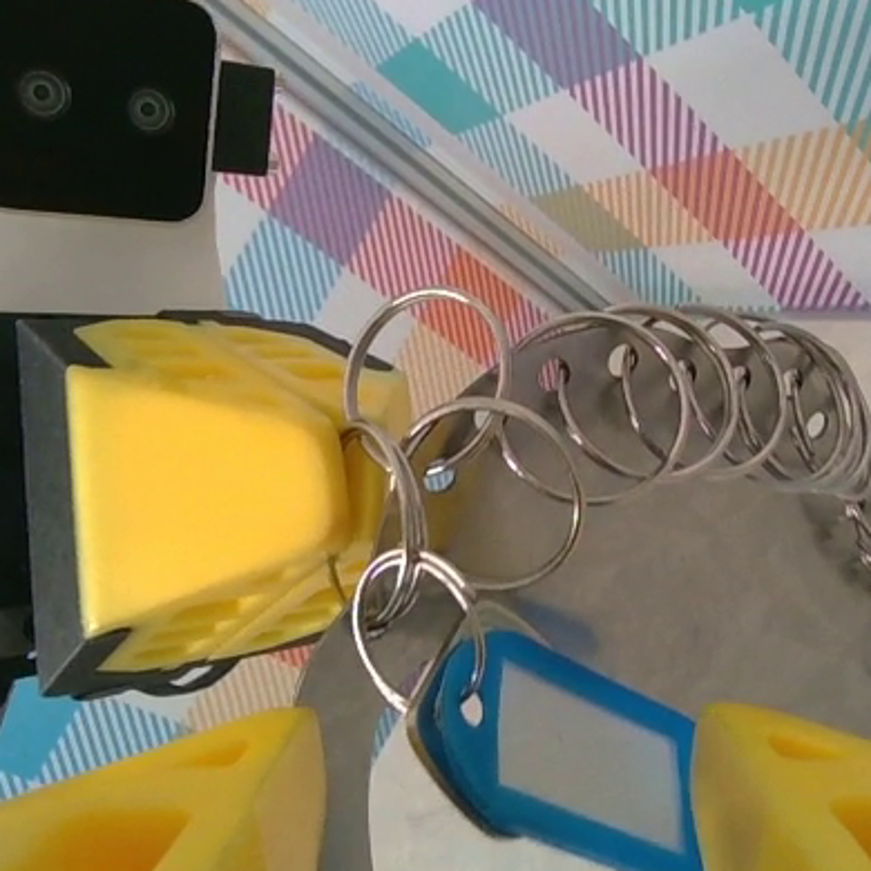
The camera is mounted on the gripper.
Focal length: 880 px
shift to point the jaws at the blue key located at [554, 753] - Right by 6 millimetres / down by 3 millimetres.
